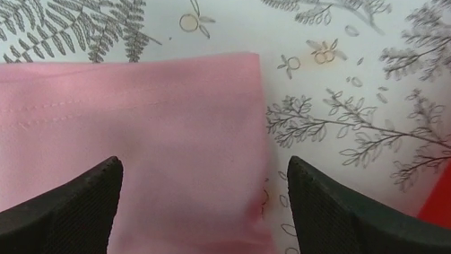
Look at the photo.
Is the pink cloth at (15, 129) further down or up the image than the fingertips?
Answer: Up.
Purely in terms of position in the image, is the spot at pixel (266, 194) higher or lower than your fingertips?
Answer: Lower.
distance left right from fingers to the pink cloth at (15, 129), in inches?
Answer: 3.5 in to the left.
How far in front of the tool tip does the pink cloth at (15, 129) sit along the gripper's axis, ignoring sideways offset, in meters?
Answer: 0.021 m.
